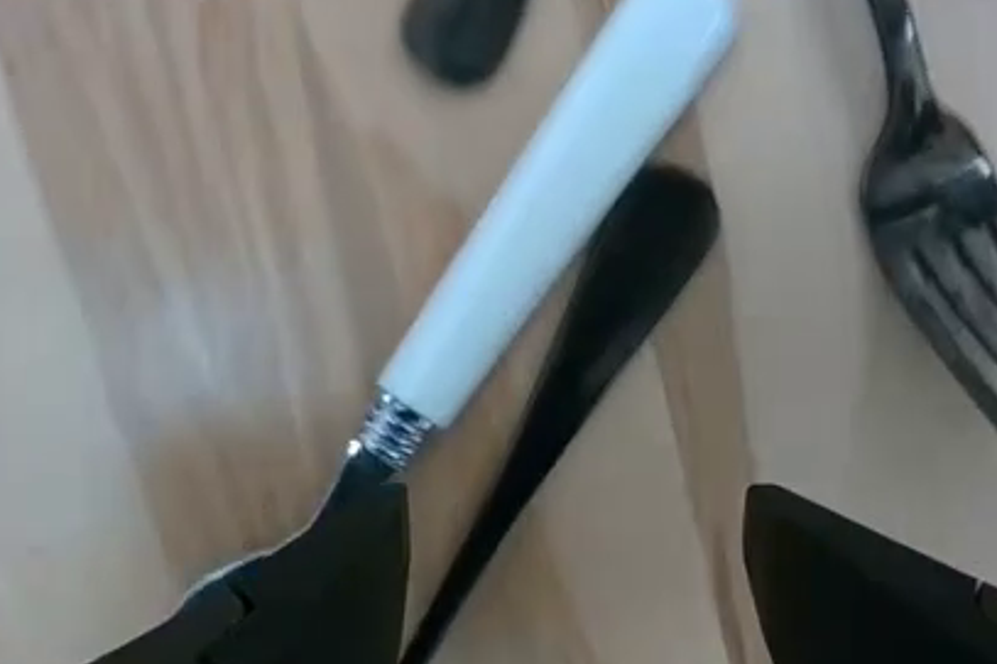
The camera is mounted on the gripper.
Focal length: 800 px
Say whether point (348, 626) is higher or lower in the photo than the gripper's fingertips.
lower
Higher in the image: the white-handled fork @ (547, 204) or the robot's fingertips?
the white-handled fork @ (547, 204)
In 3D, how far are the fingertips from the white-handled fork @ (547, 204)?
0.050 m
